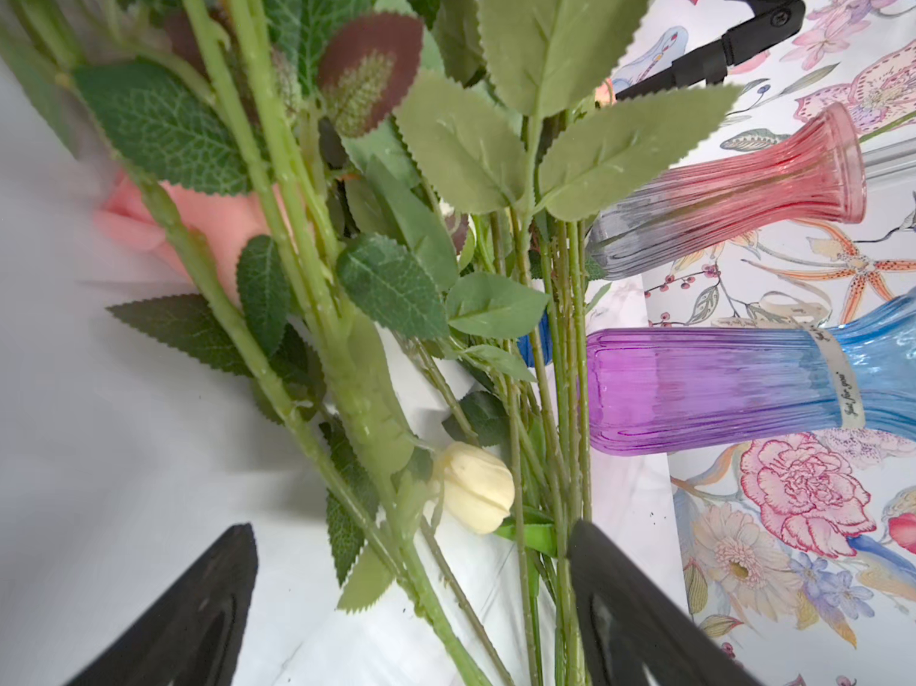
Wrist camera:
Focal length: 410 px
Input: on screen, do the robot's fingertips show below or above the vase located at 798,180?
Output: below
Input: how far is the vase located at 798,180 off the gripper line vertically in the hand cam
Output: up: 0.033 m
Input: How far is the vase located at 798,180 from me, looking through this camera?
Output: about 0.339 m
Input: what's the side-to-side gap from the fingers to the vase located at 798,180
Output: right: 0.323 m
